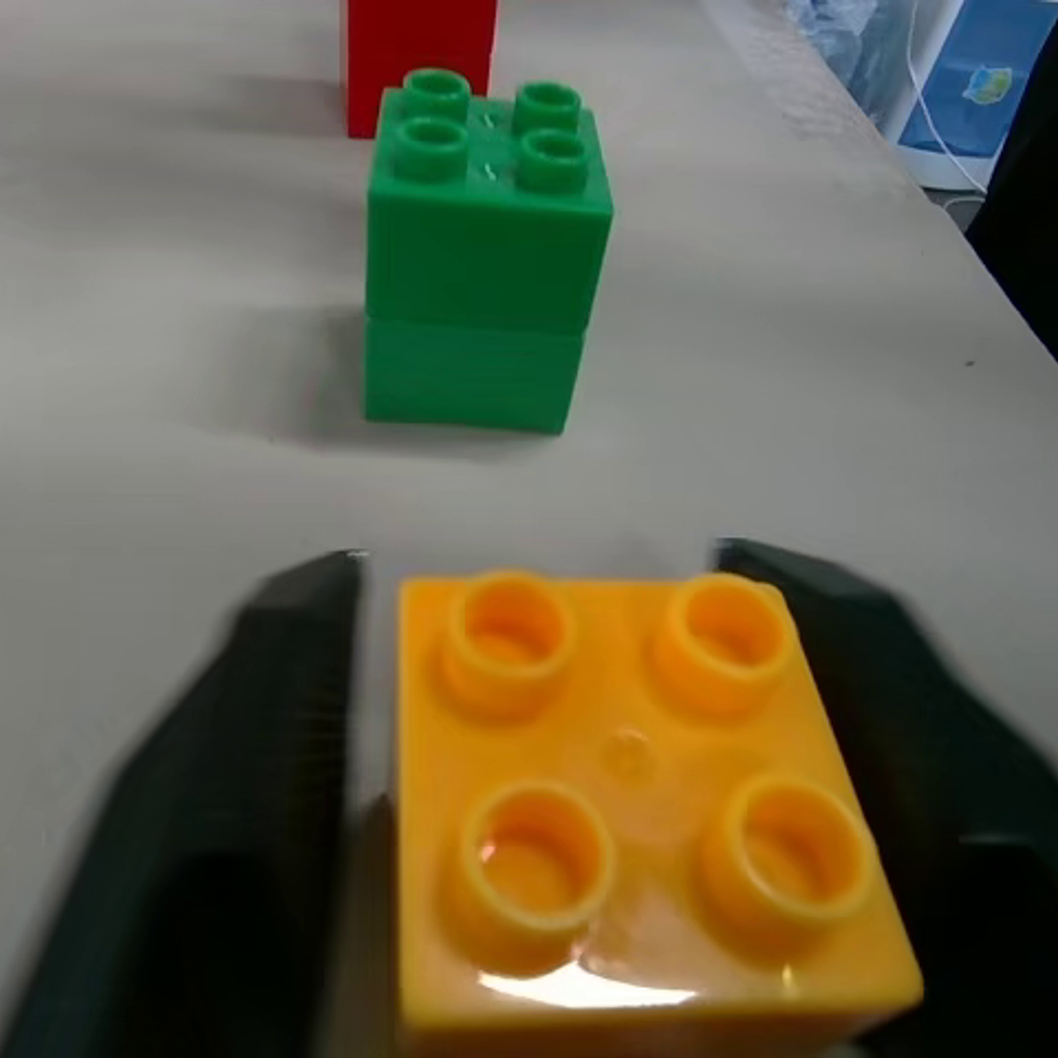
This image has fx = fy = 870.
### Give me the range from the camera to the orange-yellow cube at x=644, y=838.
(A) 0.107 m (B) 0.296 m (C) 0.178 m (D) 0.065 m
(D) 0.065 m

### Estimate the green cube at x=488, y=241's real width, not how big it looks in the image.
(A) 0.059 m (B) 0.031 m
(B) 0.031 m

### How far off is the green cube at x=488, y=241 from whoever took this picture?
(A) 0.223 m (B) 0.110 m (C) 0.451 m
(B) 0.110 m

